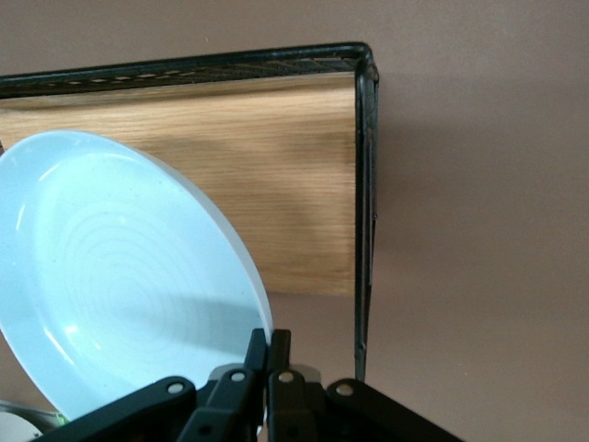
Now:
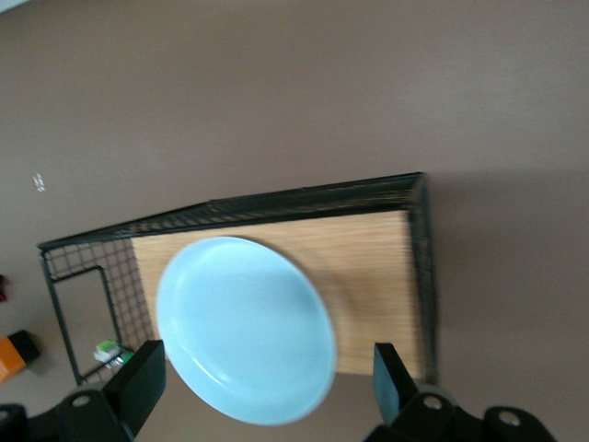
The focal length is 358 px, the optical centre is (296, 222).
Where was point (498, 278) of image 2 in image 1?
[440, 198]
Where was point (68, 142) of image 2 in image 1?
out of view
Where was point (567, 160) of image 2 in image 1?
[532, 68]
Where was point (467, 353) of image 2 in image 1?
[399, 274]
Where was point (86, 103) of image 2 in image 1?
out of view
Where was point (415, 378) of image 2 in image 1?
[347, 297]
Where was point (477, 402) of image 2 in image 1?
[402, 322]
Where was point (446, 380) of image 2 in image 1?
[376, 301]
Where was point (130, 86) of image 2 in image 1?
out of view
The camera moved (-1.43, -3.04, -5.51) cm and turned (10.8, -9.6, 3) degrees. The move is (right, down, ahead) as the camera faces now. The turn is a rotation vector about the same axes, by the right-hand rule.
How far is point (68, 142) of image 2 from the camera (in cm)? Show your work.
In image 1: out of view, so can't triangulate
Depth: about 60.5 cm
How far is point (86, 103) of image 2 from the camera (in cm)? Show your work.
In image 1: out of view, so can't triangulate
Depth: about 57.2 cm
